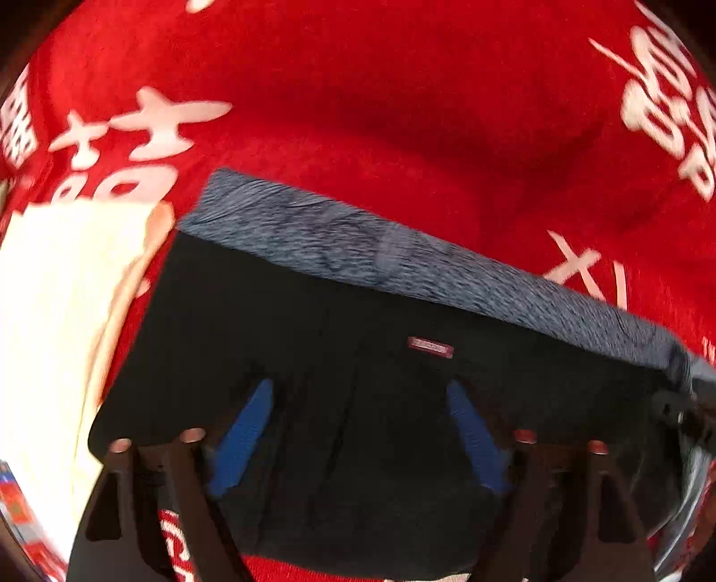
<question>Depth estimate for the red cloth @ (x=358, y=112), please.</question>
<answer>about 148 millimetres</answer>
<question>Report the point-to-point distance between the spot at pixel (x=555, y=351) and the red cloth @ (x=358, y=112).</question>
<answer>about 209 millimetres</answer>
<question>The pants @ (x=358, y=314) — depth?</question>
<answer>about 150 millimetres</answer>
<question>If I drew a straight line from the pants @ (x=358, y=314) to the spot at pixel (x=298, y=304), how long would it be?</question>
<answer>about 33 millimetres</answer>
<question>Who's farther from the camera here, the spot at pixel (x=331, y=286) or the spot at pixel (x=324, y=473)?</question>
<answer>the spot at pixel (x=331, y=286)</answer>
